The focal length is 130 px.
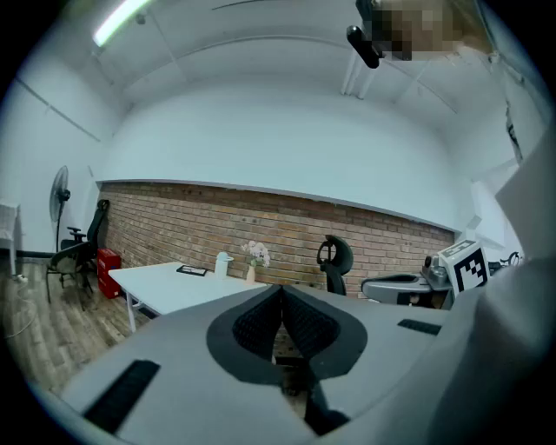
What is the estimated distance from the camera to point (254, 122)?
94.8 cm

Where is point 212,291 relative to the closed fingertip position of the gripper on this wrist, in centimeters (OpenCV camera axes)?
(-35.9, 31.9, 49.6)

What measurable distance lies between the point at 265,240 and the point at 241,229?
7.71 inches

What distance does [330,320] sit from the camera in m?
0.053

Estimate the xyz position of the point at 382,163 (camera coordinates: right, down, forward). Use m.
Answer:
(0.849, -0.473, 0.857)

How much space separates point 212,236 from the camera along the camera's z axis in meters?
0.967

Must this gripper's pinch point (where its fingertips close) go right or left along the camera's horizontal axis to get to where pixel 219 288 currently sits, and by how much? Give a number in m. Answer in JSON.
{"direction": "left", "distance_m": 0.343}

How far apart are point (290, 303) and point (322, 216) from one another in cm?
95.0

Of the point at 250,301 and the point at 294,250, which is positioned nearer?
the point at 250,301

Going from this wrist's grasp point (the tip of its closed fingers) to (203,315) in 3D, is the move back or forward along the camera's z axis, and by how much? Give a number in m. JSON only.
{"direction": "back", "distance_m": 0.056}

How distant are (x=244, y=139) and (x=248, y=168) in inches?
10.89

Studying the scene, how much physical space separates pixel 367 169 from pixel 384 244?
63.7 cm

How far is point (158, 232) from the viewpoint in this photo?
98.2 centimetres

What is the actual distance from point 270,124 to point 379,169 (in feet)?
3.116

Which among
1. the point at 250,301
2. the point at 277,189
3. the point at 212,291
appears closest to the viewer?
the point at 250,301

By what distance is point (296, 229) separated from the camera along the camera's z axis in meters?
0.964

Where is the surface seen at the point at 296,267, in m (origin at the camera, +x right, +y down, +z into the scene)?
(0.131, 0.332, 0.918)

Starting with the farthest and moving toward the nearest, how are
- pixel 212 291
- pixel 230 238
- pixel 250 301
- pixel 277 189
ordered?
pixel 230 238
pixel 277 189
pixel 212 291
pixel 250 301

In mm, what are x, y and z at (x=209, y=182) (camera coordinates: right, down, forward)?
(-523, -294, 912)

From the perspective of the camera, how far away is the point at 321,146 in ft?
2.926

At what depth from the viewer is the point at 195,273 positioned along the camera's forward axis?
30.87 inches

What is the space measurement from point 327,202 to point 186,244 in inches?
47.67

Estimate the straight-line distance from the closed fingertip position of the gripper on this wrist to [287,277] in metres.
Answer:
0.874

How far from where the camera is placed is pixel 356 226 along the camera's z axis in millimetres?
955

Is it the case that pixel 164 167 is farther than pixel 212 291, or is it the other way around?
pixel 164 167

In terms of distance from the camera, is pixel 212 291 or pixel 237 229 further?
pixel 237 229

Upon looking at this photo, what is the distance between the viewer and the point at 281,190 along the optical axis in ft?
2.900
